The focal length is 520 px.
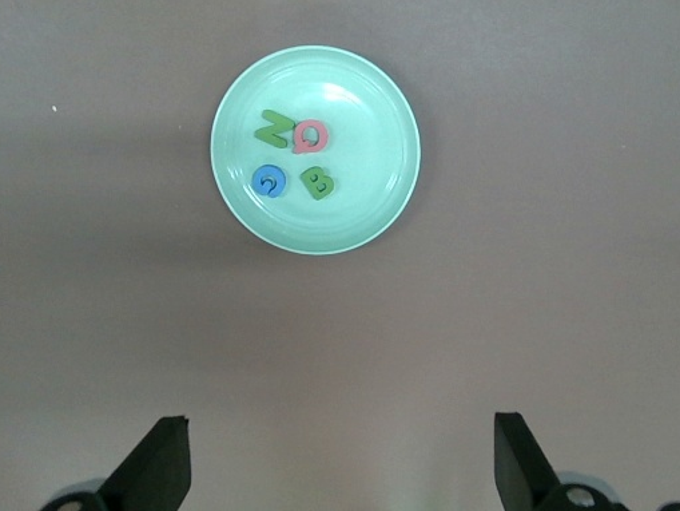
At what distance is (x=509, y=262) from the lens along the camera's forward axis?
537 mm

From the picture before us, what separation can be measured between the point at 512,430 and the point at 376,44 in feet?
1.373

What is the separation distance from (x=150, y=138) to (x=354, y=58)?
8.44 inches

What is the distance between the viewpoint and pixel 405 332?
1.866ft

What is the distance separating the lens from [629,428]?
23.62 inches

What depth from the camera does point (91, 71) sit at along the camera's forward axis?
1.619ft

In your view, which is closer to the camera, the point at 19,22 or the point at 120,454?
the point at 19,22

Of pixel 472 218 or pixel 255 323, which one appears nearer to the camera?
pixel 472 218

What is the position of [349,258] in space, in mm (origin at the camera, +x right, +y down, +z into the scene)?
(11, 3, 544)

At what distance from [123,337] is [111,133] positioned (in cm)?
22.1

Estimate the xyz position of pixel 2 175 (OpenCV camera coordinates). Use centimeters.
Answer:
(-33.4, -7.9, 53.0)

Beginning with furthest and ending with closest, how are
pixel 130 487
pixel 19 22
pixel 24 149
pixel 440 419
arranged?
pixel 440 419 → pixel 24 149 → pixel 19 22 → pixel 130 487

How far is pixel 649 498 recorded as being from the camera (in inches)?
24.89

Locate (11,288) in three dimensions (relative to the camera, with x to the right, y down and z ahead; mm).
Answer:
(-346, 34, 570)

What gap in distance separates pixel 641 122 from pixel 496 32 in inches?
6.78

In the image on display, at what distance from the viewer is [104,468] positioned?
2.106ft

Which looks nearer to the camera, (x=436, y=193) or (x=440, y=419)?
(x=436, y=193)

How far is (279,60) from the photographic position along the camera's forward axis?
0.464m

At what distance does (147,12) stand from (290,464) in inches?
20.11

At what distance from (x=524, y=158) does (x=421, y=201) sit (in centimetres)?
11.1

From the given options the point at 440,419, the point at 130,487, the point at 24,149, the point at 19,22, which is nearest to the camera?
the point at 130,487

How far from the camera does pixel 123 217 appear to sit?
0.539 m

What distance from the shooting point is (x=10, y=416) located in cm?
62.2
